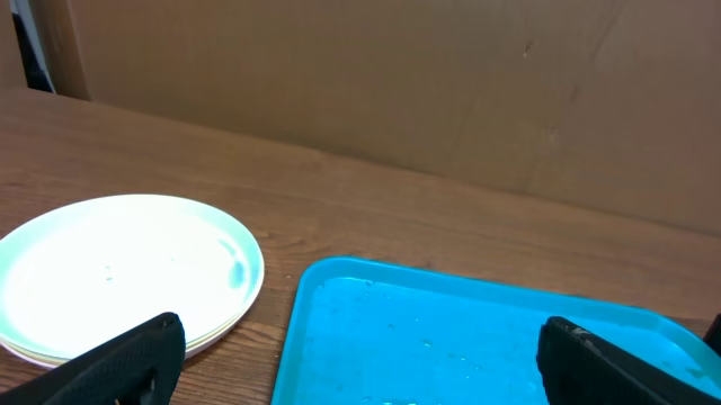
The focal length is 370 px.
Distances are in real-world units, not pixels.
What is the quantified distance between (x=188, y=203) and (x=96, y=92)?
407 mm

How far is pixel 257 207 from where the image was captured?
0.432 metres

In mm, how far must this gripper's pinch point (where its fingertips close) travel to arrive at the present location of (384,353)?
212

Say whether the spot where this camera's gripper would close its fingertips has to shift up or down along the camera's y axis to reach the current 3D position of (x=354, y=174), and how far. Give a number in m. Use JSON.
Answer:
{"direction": "up", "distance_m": 0.078}

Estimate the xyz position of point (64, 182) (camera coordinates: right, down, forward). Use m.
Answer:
(-0.322, -0.023, 0.390)

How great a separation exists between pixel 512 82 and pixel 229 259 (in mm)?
465

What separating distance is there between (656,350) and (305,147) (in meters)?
0.519

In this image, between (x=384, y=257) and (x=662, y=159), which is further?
(x=662, y=159)

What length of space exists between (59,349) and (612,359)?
0.985 feet

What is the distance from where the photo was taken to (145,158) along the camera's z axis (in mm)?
472

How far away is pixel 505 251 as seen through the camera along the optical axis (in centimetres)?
47.0

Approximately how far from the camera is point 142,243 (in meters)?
0.322

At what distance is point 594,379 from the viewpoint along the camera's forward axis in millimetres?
74

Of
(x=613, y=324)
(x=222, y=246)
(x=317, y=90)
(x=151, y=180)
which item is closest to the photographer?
(x=222, y=246)

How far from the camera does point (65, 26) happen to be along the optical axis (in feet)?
1.796

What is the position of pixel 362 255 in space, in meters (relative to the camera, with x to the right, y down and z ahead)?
(-0.001, 0.056, 0.397)

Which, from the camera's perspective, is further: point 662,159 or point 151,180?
point 662,159

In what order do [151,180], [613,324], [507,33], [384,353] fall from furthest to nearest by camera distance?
[507,33]
[151,180]
[613,324]
[384,353]

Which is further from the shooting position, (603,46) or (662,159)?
(662,159)

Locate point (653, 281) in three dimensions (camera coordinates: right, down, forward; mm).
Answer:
(391, 105, 487)

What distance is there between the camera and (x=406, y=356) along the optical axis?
0.958 ft

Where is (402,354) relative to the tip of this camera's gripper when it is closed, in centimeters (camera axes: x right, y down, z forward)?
(3.3, 8.7, 19.6)

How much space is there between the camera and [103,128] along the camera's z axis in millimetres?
514

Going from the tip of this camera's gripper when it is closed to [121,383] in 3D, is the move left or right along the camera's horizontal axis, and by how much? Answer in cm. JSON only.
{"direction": "left", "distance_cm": 4.7}

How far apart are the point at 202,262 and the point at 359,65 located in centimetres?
36.5

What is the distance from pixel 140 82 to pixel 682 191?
93.6 centimetres

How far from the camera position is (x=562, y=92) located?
0.549 m
